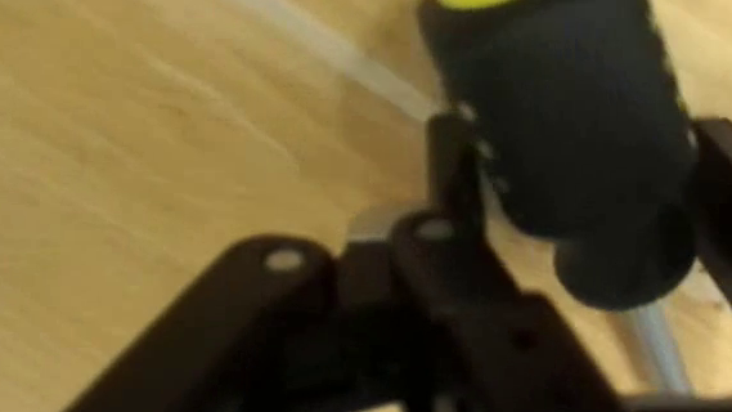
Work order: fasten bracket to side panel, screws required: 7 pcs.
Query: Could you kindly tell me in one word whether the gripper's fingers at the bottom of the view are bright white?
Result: Dark.
Query: What's the depth to the screwdriver located at (560, 61)? (Unit: inches) Round it. Don't use digits.
Result: Five inches
Query: So how much further back is point (103, 337) than point (183, 346), then? (Unit: inches) Round it. Don't use digits.
Result: Four inches
Query: What is the Euclidean distance between point (103, 337) and point (622, 296)? (Unit: inches) Round it. Don't use digits.
Result: Four inches
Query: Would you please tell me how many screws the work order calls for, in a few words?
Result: 7 pcs of screws.
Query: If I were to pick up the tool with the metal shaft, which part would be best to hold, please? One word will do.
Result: Handle.
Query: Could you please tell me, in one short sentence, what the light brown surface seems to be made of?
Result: It seems to be made of wood.
